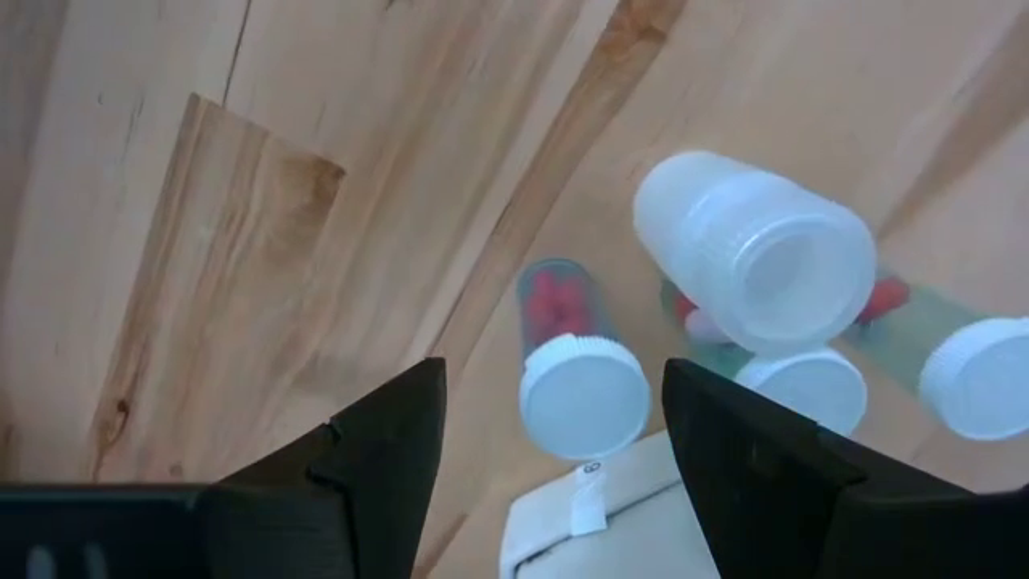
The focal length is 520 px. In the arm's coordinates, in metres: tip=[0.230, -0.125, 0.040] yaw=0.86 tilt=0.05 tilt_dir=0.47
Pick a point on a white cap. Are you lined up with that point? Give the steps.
White cap: pixel (582, 394)
Where the gripper would land: (565, 381)
Offset right in the image ≈ 0.005 m
Offset up in the image ≈ -0.004 m
Image right, in the arm's axes = (cos(yaw), sin(yaw)) = (cos(0.86), sin(0.86)) = (0.652, 0.758)
Image up, in the arm's axes = (-sin(yaw), cos(yaw)) = (-0.758, 0.652)
Move = offset right * image right + offset up * image up = 0.005 * (0.652, 0.758) + (-0.004) * (-0.758, 0.652) = (0.006, 0.001) m
Target = tip + move = (0.230, -0.125) + (0.006, 0.001) = (0.236, -0.124) m
Length of the move = sqrt(0.006^2 + 0.001^2) = 0.006 m
Lined up (within 0.02 m)? 0.006 < 0.02, so yes
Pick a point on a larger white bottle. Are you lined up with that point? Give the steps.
Larger white bottle: pixel (756, 250)
Where the gripper would land: (565, 381)
Offset right in the image ≈ 0.037 m
Offset up in the image ≈ 0.028 m
Image right, in the arm's axes = (cos(yaw), sin(yaw)) = (cos(0.86), sin(0.86)) = (0.652, 0.758)
Image up, in the arm's axes = (-sin(yaw), cos(yaw)) = (-0.758, 0.652)
Move = offset right * image right + offset up * image up = 0.037 * (0.652, 0.758) + 0.028 * (-0.758, 0.652) = (0.003, 0.046) m
Target = tip + move = (0.230, -0.125) + (0.003, 0.046) = (0.233, -0.079) m
Length of the move = sqrt(0.003^2 + 0.046^2) = 0.046 m
Lined up (within 0.02 m)? 0.046 >= 0.02, so no
